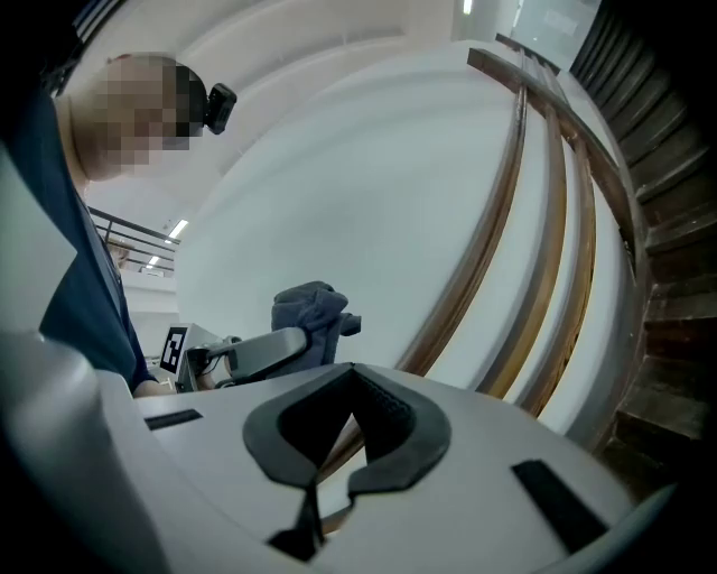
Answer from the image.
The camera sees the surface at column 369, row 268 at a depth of 17 inches.
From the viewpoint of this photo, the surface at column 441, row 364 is 14 inches away.
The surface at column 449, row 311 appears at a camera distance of 12 inches.
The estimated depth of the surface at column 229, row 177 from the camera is 24 inches.
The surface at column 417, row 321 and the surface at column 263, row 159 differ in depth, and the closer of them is the surface at column 417, row 321.
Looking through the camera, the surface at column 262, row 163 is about 22 inches away.
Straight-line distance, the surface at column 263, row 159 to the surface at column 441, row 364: 38 inches.
